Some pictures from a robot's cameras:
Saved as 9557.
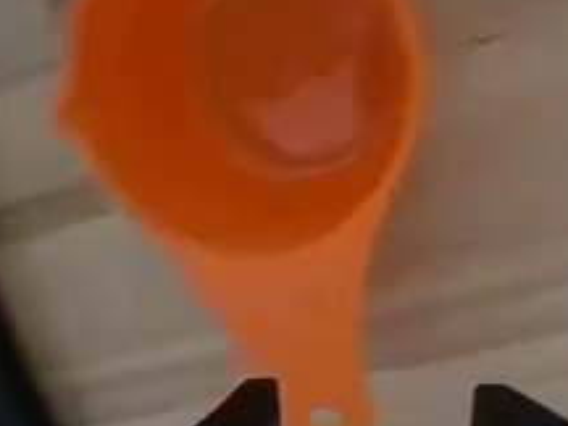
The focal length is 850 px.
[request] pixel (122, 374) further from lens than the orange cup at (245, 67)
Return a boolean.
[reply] True
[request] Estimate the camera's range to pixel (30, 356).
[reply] Approx. 29.6 centimetres
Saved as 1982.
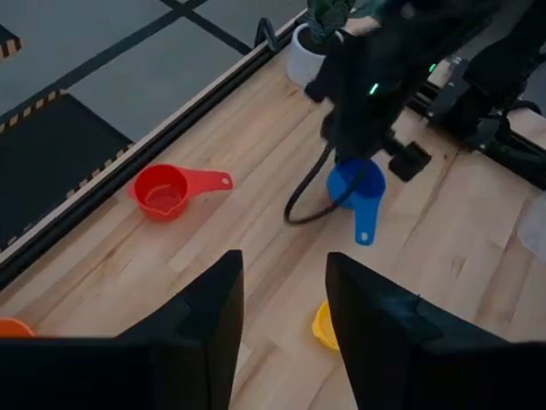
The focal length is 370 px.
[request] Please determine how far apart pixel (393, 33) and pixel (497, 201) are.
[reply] Approx. 43.6 centimetres
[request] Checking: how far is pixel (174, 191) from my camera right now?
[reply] Approx. 53.6 centimetres
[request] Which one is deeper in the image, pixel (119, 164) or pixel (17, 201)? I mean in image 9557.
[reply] Pixel (17, 201)
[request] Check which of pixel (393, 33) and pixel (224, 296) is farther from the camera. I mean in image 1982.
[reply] Pixel (393, 33)
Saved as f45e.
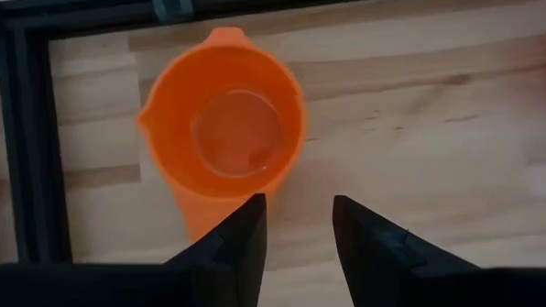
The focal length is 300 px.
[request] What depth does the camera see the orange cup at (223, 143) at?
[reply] Approx. 20.6 centimetres
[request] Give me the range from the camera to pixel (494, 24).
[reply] Approx. 20.8 centimetres
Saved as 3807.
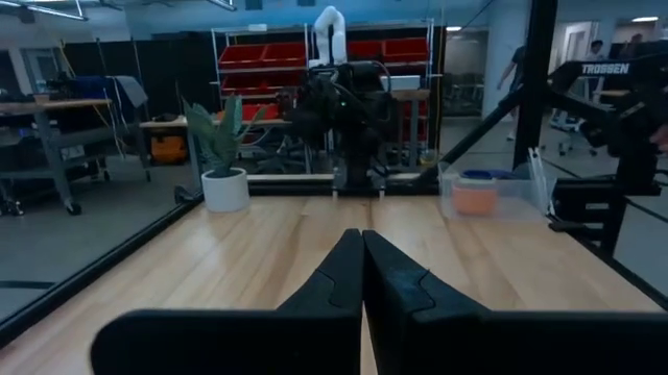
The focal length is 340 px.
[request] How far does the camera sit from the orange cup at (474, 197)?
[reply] Approx. 62.7 centimetres
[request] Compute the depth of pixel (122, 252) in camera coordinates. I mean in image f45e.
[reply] Approx. 20.5 centimetres
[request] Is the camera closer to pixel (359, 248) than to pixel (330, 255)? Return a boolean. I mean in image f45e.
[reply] True
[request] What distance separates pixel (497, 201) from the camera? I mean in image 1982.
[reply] Approx. 64.8 centimetres
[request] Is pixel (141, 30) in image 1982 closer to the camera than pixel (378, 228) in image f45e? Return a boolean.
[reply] False
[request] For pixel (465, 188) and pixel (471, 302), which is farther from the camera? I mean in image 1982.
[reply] Pixel (465, 188)
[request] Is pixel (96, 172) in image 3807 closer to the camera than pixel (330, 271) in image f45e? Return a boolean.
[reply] False
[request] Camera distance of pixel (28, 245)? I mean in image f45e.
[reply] Approx. 18.7 centimetres
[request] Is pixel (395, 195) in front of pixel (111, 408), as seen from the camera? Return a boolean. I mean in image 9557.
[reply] True
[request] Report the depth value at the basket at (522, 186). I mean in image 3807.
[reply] Approx. 62.2 centimetres
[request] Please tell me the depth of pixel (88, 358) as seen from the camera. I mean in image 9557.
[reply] Approx. 29.0 centimetres
